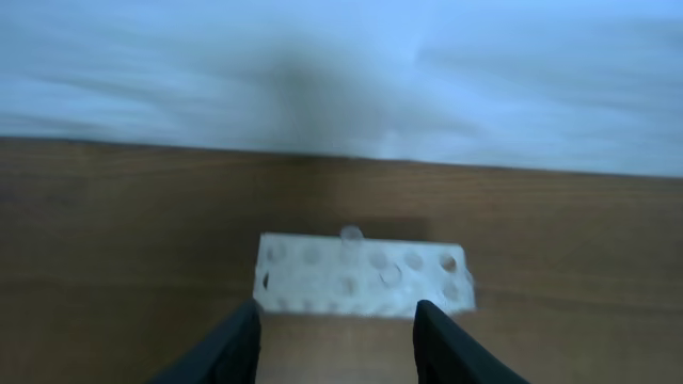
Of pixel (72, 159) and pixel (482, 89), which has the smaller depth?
pixel (482, 89)
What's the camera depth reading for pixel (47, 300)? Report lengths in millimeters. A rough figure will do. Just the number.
341
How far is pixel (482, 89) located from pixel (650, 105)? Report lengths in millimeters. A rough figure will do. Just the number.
177
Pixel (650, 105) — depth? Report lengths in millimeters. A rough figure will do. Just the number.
348
